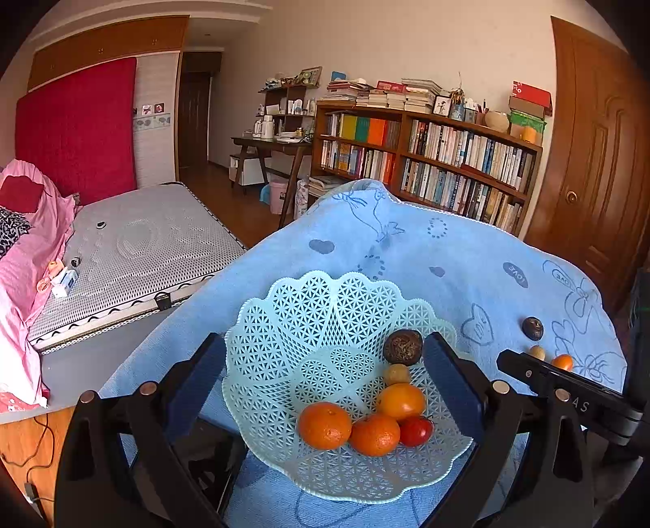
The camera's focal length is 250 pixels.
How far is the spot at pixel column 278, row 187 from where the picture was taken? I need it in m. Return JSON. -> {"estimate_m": 2.43}
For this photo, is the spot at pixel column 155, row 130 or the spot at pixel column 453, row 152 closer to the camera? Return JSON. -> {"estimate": "spot at pixel column 453, row 152"}
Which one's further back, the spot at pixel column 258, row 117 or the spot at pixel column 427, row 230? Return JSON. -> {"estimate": "spot at pixel column 258, row 117"}
